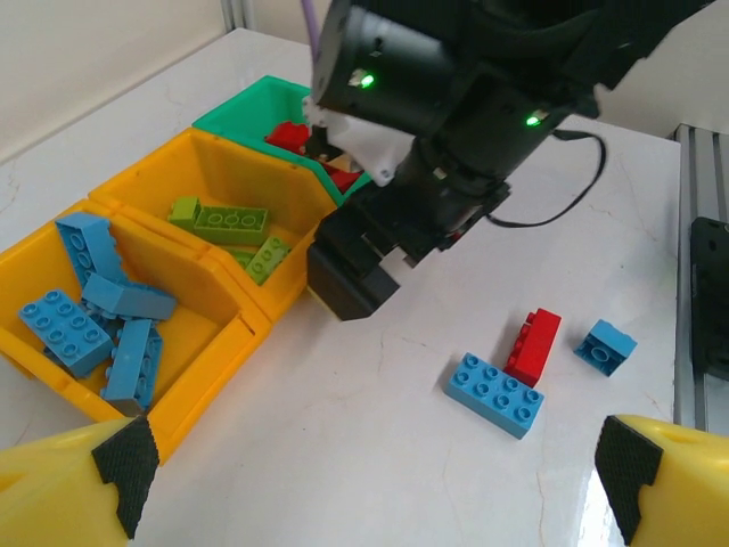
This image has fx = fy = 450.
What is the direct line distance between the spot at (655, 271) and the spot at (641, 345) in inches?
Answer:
3.8
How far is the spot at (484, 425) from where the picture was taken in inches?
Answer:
12.8
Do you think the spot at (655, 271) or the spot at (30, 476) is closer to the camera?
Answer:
spot at (30, 476)
